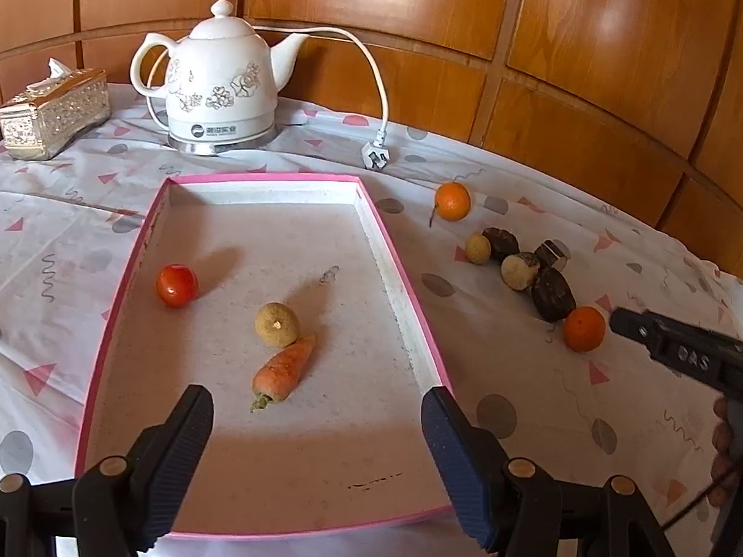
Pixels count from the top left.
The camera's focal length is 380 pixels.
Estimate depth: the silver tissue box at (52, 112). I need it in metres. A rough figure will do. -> 0.40 metres
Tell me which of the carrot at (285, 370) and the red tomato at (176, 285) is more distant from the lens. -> the red tomato
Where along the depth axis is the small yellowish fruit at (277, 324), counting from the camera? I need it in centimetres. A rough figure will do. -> 22 centimetres
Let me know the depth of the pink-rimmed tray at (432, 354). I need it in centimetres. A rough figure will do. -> 20 centimetres
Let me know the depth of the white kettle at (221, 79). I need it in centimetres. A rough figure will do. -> 38 centimetres
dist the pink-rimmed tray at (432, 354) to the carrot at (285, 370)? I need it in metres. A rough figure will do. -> 0.08 metres
